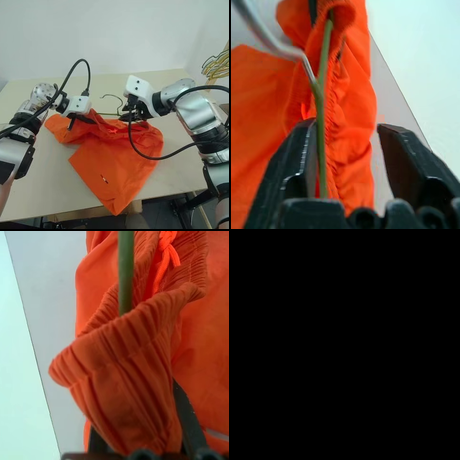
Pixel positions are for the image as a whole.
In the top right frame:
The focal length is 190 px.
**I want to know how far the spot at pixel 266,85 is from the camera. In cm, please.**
Looks like 22.4 cm.

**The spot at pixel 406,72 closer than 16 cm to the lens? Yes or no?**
No

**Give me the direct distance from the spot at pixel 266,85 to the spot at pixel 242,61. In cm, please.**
Best guess: 4.5 cm.

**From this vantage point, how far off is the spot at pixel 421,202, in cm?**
Depth: 6.6 cm.

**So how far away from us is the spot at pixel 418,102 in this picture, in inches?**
It's 12.5 in away.

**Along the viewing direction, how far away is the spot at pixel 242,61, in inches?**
9.0 in, roughly.

